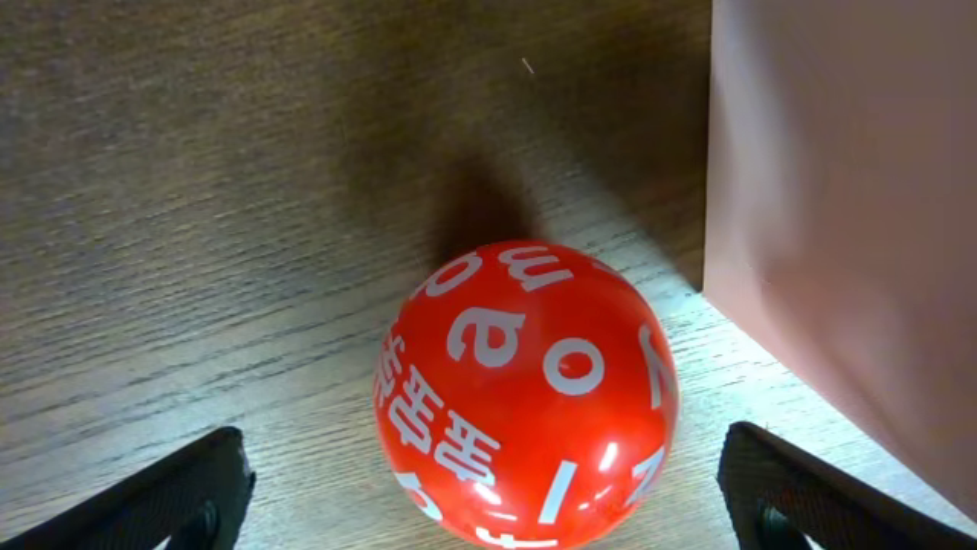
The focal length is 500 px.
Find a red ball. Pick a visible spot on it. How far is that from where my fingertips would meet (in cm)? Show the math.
Where the fingertips would meet: at (485, 451), depth ~ 9.5 cm
Red ball: at (527, 388), depth ~ 7.9 cm
Forward = object depth - fingertip depth = 7.9 - 9.5 = -1.6 cm
Right of the fingertips ~ 0.7 cm
Down from the fingertips ~ -1.6 cm
Distance = sqrt(forward**2 + right**2 + down**2) = sqrt((-1.6)**2 + 0.7**2 + (-1.6)**2) = 2.4 cm
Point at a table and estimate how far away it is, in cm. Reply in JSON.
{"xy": [185, 184], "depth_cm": 11.7}
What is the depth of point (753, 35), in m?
0.102
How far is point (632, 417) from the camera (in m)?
0.082
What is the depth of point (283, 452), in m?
0.150
